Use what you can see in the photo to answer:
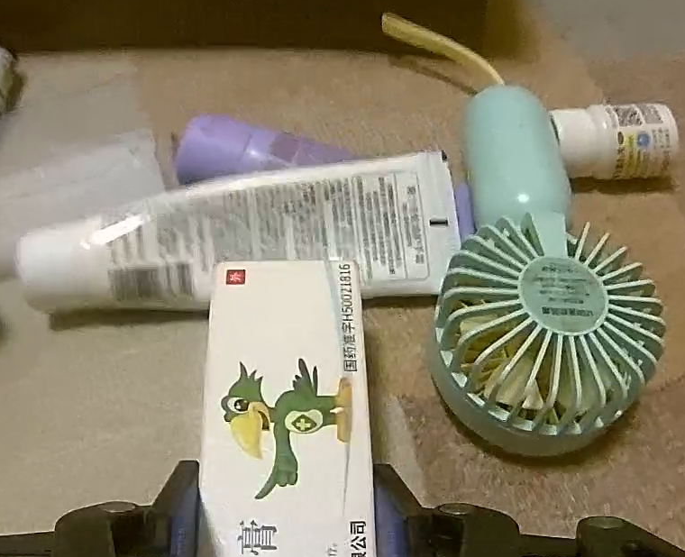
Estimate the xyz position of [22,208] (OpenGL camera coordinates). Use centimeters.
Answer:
(-12.4, 2.9, -24.3)

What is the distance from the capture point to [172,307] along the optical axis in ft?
0.673

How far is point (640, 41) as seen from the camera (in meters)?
0.290

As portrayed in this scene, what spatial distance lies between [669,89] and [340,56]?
0.148 m

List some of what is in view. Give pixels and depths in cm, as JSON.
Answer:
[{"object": "white tube", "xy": [234, 235], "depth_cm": 20.1}, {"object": "purple bottle", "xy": [251, 144], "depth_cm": 21.6}, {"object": "green parrot", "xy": [287, 443], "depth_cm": 13.2}, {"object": "mint hand fan", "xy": [543, 316], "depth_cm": 16.3}, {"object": "small white bottle", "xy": [615, 138], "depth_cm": 21.8}]

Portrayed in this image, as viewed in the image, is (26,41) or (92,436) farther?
(26,41)

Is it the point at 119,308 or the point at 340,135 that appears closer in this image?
the point at 119,308

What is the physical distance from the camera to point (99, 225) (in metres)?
0.199

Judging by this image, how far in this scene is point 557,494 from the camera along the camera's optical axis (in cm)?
17.2

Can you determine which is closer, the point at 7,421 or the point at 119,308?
the point at 7,421

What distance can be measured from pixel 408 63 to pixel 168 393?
0.570 ft

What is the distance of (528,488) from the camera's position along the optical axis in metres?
0.174

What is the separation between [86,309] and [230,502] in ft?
0.376

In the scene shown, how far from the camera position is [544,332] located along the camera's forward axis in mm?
162

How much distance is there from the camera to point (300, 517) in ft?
0.404

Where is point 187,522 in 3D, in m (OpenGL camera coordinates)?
(-0.027, -0.043, -0.110)

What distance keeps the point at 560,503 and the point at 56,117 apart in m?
0.251

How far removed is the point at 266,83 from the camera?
0.276m
